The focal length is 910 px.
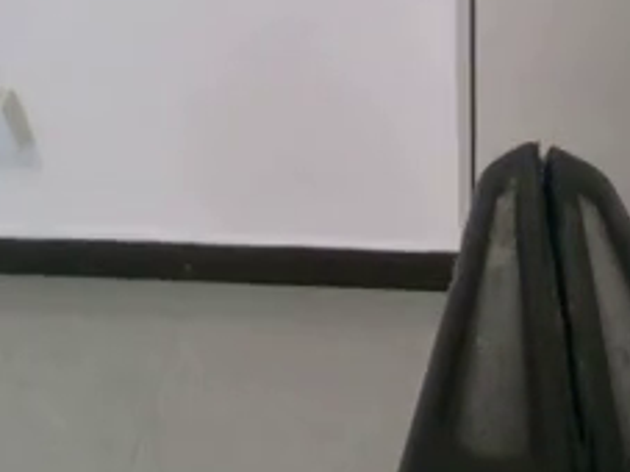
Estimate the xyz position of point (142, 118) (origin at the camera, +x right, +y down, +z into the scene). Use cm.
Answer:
(-19.3, -13.8, 110.5)

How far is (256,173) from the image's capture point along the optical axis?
1141 millimetres

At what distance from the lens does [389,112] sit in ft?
3.40

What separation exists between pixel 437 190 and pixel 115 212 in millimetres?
424

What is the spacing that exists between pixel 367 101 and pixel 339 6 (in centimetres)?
12.3

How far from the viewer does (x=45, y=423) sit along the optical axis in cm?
117.8

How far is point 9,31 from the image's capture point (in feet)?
3.44

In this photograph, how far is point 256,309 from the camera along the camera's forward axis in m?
1.25

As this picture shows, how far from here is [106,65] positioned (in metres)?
1.06

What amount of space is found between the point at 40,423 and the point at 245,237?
1.090 feet

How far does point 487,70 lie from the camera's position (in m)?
0.63

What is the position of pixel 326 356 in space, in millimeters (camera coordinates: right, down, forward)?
(19, 154, 1183)

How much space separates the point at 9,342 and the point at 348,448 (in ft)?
1.57

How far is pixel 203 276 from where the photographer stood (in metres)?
1.28

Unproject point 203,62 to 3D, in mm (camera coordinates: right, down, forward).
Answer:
(-117, -191, 1032)

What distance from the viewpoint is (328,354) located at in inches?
46.69
